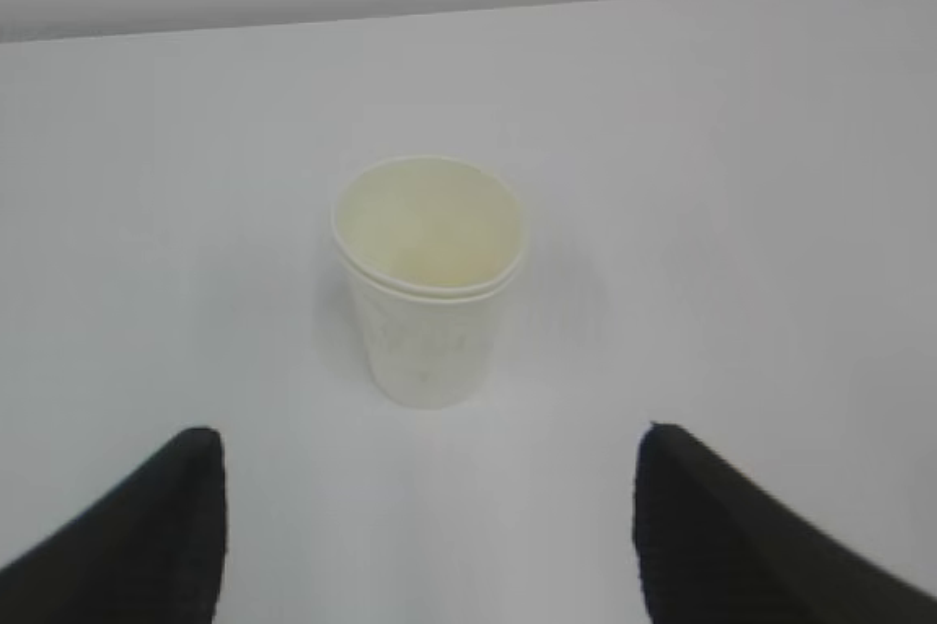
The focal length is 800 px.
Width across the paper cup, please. 0.064 metres
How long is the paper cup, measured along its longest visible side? 0.102 metres
